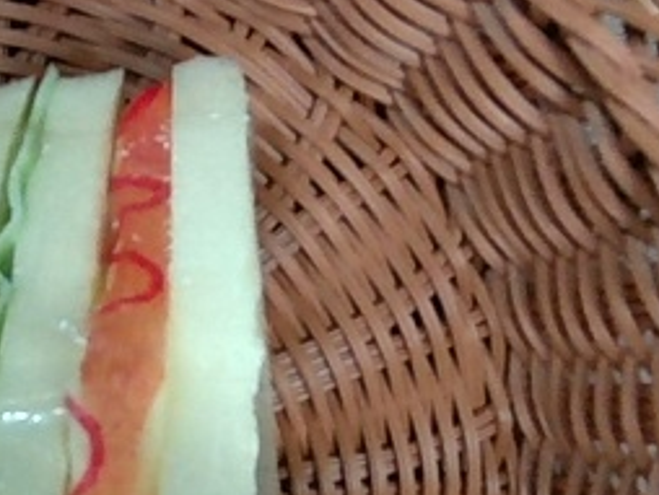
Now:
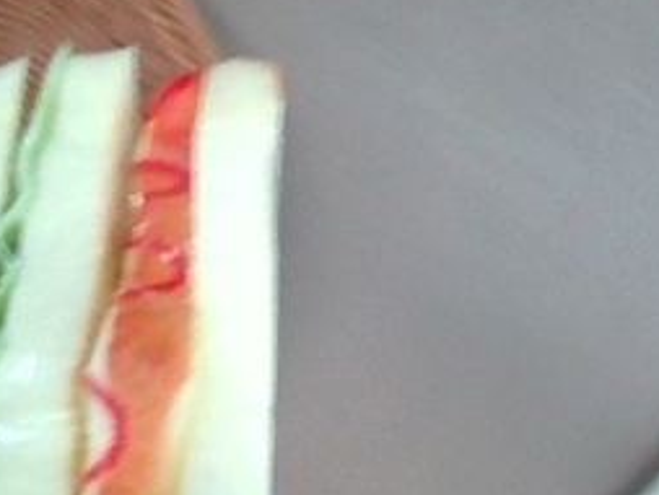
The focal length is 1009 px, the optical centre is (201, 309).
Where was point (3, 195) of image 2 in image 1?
moved
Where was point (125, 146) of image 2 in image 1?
moved
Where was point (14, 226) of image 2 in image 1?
moved
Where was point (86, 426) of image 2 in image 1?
moved
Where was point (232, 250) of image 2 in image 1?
moved
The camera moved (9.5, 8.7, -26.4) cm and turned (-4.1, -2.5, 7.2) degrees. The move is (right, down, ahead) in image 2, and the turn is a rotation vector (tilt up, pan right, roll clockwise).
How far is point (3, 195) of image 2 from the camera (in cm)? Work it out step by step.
Match in image 1: it moved, so can't triangulate
Depth: about 13.6 cm
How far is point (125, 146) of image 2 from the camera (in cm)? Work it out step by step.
Match in image 1: it moved, so can't triangulate
Depth: about 14.1 cm
